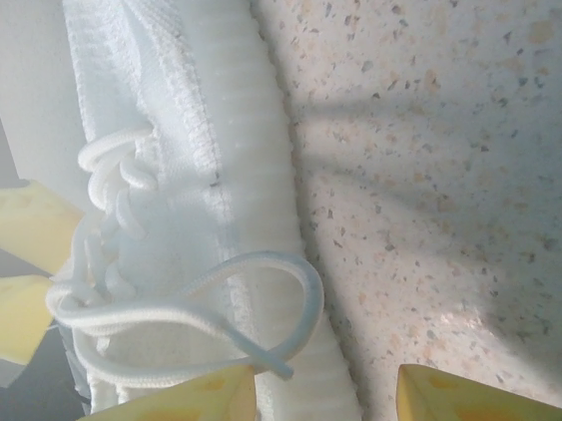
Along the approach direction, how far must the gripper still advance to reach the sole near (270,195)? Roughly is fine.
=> 5cm
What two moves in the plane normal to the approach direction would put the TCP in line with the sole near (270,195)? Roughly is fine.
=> 2cm left and 3cm up
